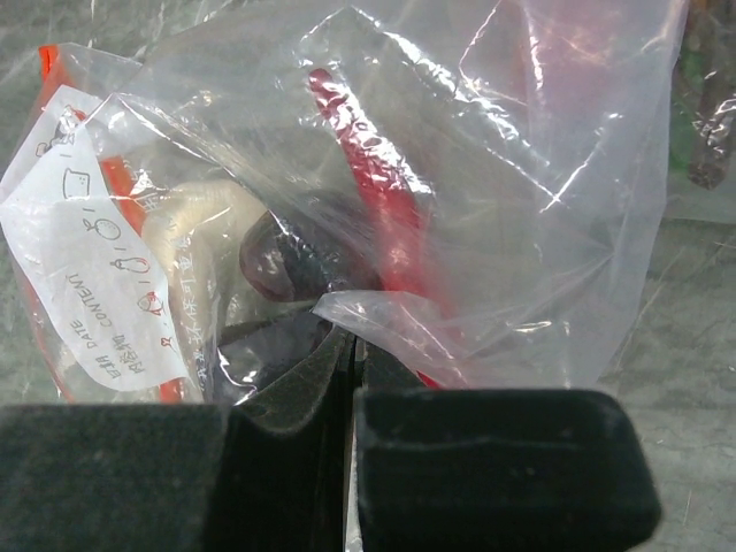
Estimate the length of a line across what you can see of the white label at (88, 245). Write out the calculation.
True size ~ 4.3 cm
Edge pixels: (23, 271), (132, 229)
Apparent size = sqrt((132 - 23)**2 + (271 - 229)**2) = 117 px
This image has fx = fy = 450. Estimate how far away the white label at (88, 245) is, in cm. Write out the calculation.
Depth = focal length * true size / apparent size = 450 * 4.3 / 117 = 16.5 cm
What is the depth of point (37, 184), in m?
0.161
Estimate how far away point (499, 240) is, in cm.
18.6
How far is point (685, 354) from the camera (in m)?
0.157
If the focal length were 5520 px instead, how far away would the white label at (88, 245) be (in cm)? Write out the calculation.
Depth = focal length * true size / apparent size = 5520 * 4.3 / 117 = 202.9 cm
